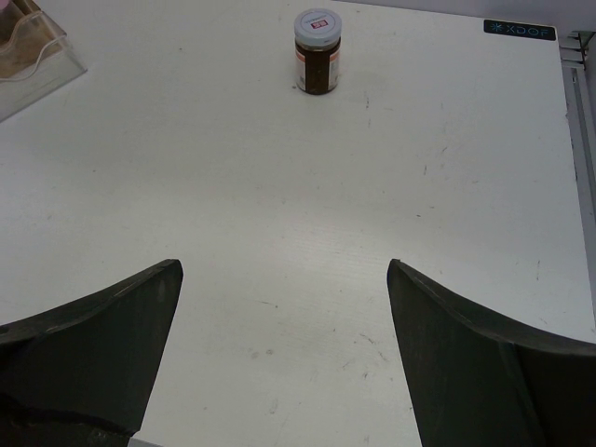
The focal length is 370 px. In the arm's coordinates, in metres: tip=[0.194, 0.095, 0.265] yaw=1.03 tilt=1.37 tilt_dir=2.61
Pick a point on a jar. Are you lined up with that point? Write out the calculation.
Jar: at (318, 27)
Where the gripper would land if lowered straight down: (304, 359)
Error right in the picture ≈ 0.022 m
Error up in the picture ≈ 0.383 m
Picture right, in the arm's axes = (cos(yaw), sin(yaw)) = (cos(1.03), sin(1.03)) = (0.515, 0.857)
Picture up, in the arm's axes = (-sin(yaw), cos(yaw)) = (-0.857, 0.515)
Move = error right · picture right + error up · picture up = 0.022 · (0.515, 0.857) + 0.383 · (-0.857, 0.515) = (-0.317, 0.216) m
Target = tip + move = (0.194, 0.095) + (-0.317, 0.216) = (-0.123, 0.311) m
Distance to move = √((-0.317)² + 0.216²) = 0.384 m
Lined up (within 0.02 m)? 0.384 ≥ 0.02, so no
